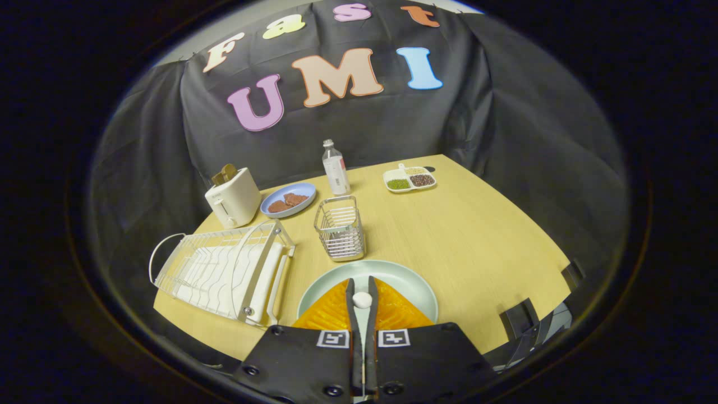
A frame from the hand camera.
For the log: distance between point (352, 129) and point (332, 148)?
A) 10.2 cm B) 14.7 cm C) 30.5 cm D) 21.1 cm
C) 30.5 cm
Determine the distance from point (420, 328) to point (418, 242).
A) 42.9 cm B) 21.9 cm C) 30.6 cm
C) 30.6 cm
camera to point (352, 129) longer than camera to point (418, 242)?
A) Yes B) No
A) Yes
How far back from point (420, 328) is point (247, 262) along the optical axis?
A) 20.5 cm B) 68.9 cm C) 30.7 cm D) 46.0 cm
C) 30.7 cm
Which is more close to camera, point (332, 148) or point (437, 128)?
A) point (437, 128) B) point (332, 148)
B) point (332, 148)
